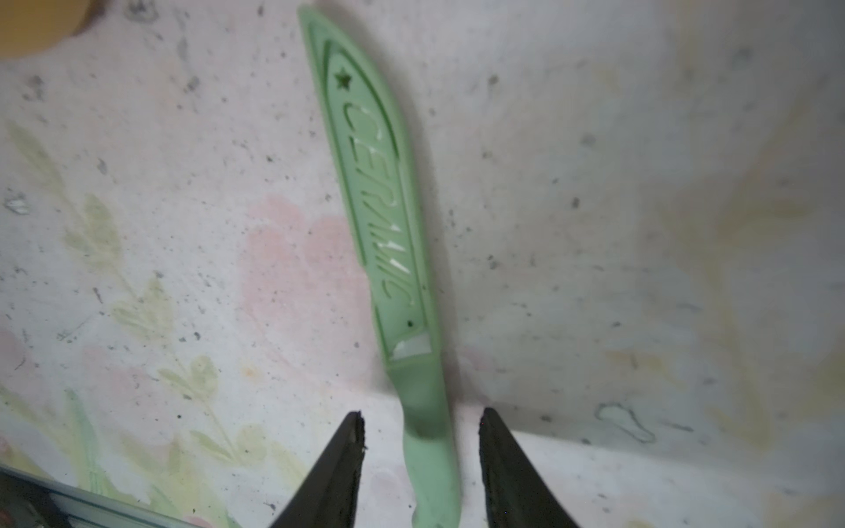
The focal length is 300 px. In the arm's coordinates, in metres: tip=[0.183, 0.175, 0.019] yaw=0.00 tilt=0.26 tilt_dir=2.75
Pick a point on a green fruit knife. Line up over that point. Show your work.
Green fruit knife: at (383, 220)
Where the gripper would land: (420, 428)
Offset right in the picture ≈ -0.010 m
Offset up in the picture ≈ 0.063 m
Picture right, in the arm's axes = (cos(yaw), sin(yaw)) = (cos(0.00), sin(0.00)) = (1.000, 0.000)
Picture up, in the arm's axes = (-sin(yaw), cos(yaw)) = (0.000, 1.000)
Move = offset right · picture right + offset up · picture up = -0.010 · (1.000, 0.000) + 0.063 · (0.000, 1.000) = (-0.010, 0.063) m
New position = tip + move = (0.183, 0.175) + (-0.010, 0.063) = (0.173, 0.238) m
Length of the move = √((-0.010)² + 0.063²) = 0.064 m
Lined up already (within 0.02 m)? 0.064 ≥ 0.02, so no
